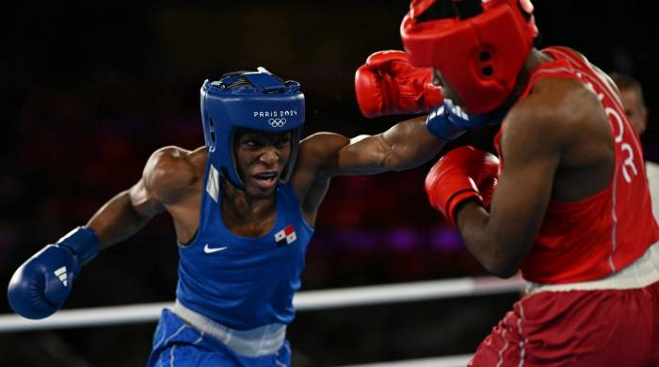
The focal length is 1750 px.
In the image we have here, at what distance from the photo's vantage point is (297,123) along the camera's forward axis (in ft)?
15.1

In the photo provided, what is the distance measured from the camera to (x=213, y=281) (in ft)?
15.9

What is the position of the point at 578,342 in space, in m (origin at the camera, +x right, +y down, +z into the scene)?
(0.49, 0.31, 3.45)

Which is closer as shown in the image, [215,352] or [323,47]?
[215,352]

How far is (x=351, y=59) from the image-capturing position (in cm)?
1455

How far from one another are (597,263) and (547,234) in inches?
4.6

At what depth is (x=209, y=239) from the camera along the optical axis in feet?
15.6

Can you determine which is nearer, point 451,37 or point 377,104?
point 451,37

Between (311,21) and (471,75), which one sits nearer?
(471,75)

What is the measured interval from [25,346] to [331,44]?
19.1 feet

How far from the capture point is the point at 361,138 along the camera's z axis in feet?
15.9

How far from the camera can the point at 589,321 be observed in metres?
3.45

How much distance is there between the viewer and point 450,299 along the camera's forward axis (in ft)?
34.5

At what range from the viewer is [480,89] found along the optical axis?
11.2ft

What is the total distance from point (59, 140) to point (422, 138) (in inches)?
291

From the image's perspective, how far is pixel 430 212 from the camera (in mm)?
11758

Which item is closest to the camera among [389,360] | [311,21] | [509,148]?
[509,148]

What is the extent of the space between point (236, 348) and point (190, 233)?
364mm

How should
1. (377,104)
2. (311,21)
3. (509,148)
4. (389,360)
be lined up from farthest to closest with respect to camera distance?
(311,21), (389,360), (377,104), (509,148)

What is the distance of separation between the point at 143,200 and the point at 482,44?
195 cm

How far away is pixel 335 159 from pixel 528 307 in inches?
52.7

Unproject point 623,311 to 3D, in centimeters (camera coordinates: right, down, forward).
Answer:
(58, 25, 343)

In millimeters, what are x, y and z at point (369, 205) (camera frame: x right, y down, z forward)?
(268, 148, 11703)
